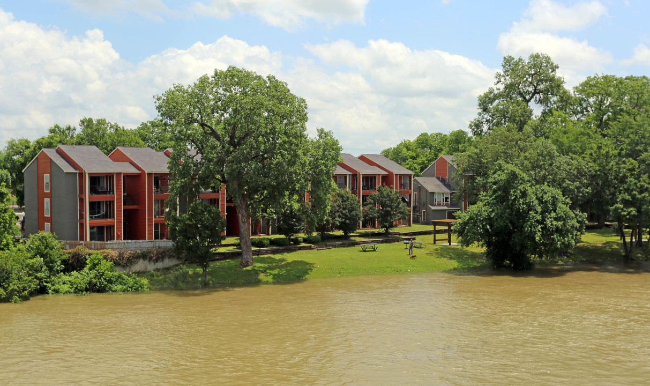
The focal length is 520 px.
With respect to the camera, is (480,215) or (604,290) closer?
(604,290)

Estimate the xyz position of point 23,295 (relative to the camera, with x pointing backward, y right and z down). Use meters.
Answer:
(-35.44, -20.56, 7.01)

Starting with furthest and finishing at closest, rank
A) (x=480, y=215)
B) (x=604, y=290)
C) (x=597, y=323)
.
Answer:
(x=480, y=215), (x=604, y=290), (x=597, y=323)

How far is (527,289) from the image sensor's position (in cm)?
4112

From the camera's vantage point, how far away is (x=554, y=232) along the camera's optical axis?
4650 cm

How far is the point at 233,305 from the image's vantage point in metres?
35.1

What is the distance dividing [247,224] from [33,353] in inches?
901

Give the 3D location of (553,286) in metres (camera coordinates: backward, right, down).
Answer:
(-42.19, 18.55, 7.60)

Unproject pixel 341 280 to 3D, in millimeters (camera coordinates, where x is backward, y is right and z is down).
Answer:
(-44344, 1373, 7485)

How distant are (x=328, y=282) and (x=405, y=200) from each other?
3457 centimetres

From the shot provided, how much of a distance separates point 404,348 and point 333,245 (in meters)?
30.7

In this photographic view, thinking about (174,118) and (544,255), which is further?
(544,255)

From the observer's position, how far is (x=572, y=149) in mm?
59219

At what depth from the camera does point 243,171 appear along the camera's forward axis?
43.2 metres

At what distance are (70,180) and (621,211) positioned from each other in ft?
175

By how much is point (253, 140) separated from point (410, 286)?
57.4 ft

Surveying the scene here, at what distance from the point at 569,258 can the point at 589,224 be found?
20.5 meters

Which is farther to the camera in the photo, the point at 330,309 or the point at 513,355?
the point at 330,309

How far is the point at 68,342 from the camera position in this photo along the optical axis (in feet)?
87.7

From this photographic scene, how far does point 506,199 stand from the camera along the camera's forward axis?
1948 inches

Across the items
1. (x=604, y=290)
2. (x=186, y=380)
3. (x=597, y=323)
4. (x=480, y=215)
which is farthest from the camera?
(x=480, y=215)

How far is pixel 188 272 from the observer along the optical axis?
139 feet

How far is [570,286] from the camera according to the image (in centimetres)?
4238
